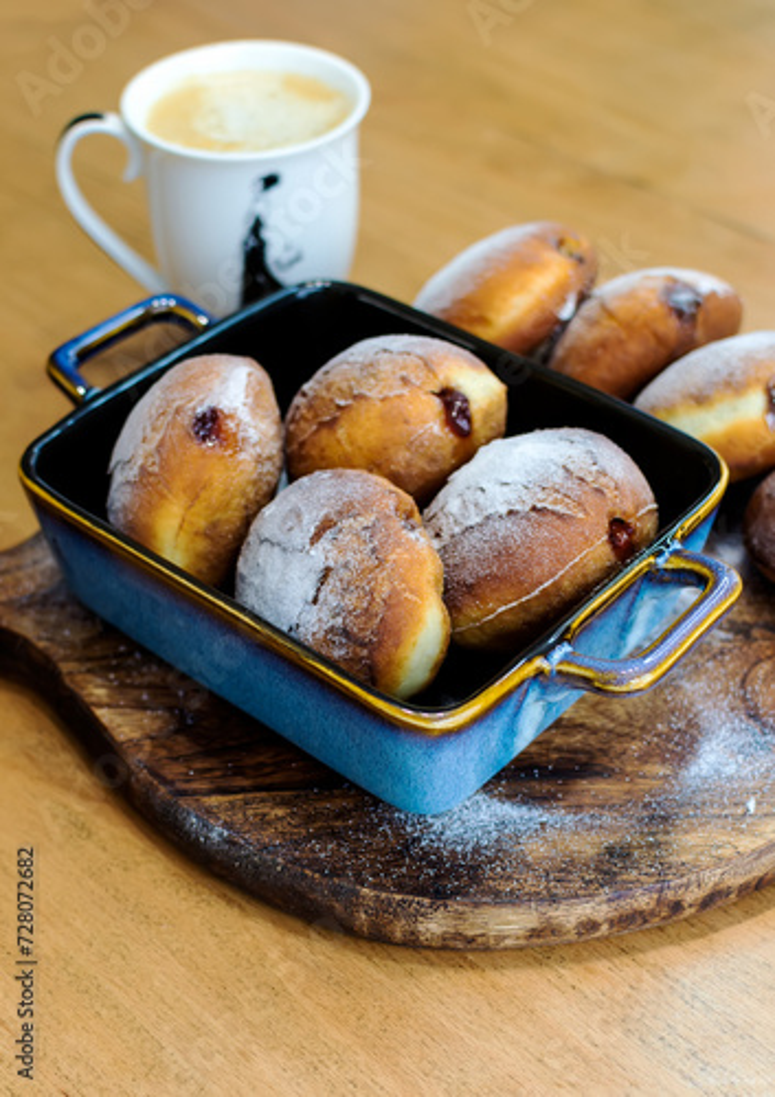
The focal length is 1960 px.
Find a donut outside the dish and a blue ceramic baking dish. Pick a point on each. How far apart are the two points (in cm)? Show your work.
Donut outside the dish: at (644, 328), depth ≈ 75.2 cm
Blue ceramic baking dish: at (293, 672), depth ≈ 62.4 cm
Gap in the image plane ≈ 17.9 cm
Depth gap = 75.2 - 62.4 = 12.8 cm
Total distance = √(gap in the image plane² + depth gap²) = √(17.9² + 12.8²) = 22.0 cm
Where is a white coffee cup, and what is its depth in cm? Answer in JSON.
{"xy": [231, 189], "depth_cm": 80.6}
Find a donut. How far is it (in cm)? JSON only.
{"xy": [536, 532], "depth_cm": 64.8}
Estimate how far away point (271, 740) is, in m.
0.68
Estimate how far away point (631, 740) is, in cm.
67.9
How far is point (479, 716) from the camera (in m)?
0.60
